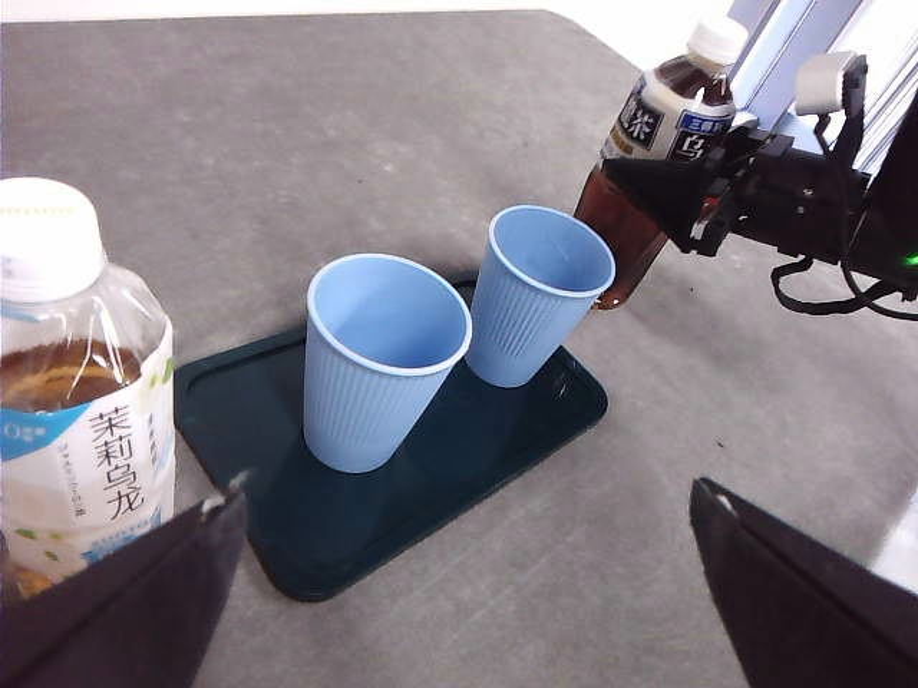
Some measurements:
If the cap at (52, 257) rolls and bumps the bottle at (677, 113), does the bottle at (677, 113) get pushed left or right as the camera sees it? Right
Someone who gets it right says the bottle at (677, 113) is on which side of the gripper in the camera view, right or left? Right
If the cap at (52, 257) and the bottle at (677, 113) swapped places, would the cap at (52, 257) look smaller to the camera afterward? Yes
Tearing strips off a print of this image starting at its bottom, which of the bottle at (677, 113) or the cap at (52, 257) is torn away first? The cap
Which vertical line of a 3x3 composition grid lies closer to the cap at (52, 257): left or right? Left
